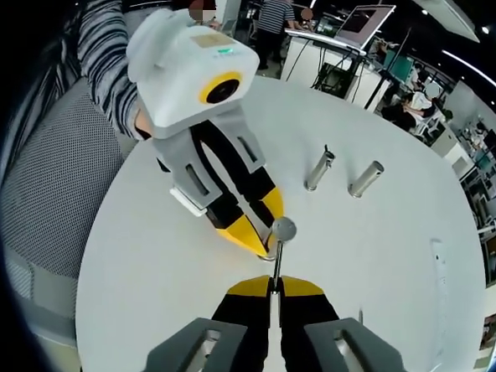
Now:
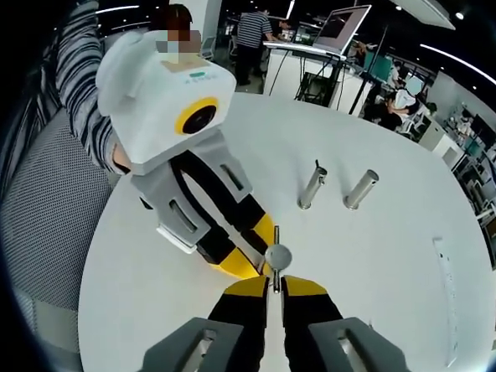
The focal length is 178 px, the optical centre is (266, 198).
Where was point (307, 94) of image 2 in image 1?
[324, 84]
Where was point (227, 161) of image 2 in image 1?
[244, 134]
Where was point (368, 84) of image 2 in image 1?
[386, 82]
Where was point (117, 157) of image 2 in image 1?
[139, 122]
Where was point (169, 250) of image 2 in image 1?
[179, 216]
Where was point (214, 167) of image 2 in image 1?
[232, 138]
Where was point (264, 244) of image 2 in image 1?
[271, 216]
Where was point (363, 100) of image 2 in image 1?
[379, 98]
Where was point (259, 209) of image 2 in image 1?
[269, 181]
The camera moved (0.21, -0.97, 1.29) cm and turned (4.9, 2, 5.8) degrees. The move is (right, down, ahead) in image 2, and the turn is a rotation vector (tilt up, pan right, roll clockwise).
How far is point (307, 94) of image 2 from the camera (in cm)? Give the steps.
Match in image 1: (324, 84)
Lens distortion: too large to triangulate
Estimated depth ≈ 216.1 cm
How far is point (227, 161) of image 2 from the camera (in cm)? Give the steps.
Match in image 1: (244, 134)
Lens distortion: small
Without the rotation = (244, 134) rotated by (-4.9, -2, -5.8) degrees = (233, 153)
Shift in y = 153 − 161 = -8 px, too small to triangulate
Estimated depth ≈ 14.2 cm
